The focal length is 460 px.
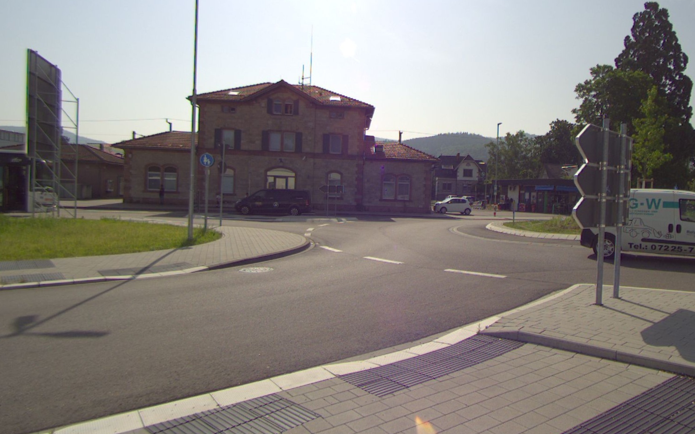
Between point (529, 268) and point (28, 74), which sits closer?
point (529, 268)

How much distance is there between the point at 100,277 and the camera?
892cm

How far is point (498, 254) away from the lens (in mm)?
11646

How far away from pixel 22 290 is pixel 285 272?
13.5ft

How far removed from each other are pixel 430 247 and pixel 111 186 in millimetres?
42923

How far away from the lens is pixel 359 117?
129ft

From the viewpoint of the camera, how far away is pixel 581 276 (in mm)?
8660

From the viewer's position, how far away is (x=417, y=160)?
3983 cm

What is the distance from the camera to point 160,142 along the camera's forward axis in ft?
128

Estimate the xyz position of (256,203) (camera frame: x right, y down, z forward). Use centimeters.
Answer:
(-629, -89, 3281)

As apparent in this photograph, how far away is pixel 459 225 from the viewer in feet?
71.7

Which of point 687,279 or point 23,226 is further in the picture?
point 23,226

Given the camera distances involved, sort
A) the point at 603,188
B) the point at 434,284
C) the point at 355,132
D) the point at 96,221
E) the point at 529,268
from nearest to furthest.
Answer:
1. the point at 603,188
2. the point at 434,284
3. the point at 529,268
4. the point at 96,221
5. the point at 355,132

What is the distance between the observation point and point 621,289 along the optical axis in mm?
6590

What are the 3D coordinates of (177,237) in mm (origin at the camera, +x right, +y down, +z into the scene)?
(-4925, 566, 13933)

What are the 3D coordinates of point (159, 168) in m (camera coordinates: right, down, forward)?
(-15.61, -3.90, 39.93)

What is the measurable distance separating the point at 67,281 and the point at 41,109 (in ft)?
43.7

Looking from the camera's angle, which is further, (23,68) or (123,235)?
(23,68)

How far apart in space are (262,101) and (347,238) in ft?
86.0

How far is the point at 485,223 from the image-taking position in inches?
879

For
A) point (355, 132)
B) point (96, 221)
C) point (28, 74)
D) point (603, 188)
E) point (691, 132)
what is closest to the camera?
point (603, 188)

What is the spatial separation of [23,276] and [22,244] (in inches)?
139

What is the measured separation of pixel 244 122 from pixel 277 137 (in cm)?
299
